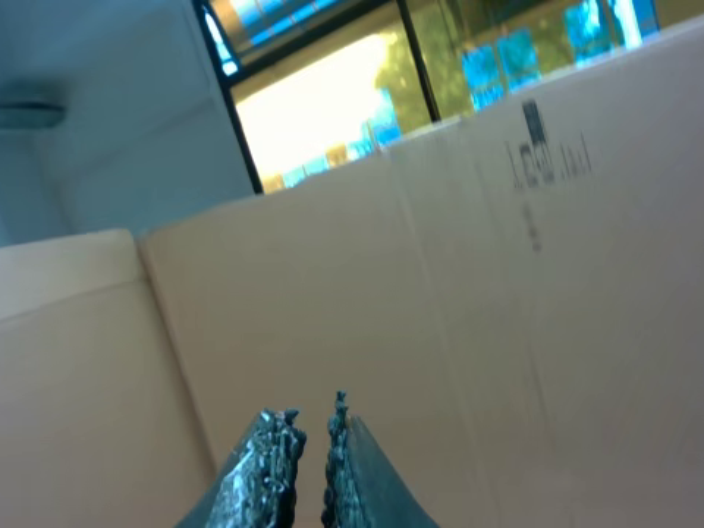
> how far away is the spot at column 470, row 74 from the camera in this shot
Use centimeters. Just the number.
244.6
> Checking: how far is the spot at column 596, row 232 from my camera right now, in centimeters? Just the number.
73.5
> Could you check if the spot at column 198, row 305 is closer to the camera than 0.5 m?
No.
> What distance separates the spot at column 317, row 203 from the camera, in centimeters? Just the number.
92.5
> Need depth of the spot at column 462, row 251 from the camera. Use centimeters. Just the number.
82.7
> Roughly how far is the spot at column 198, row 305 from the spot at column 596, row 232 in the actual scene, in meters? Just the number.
0.846
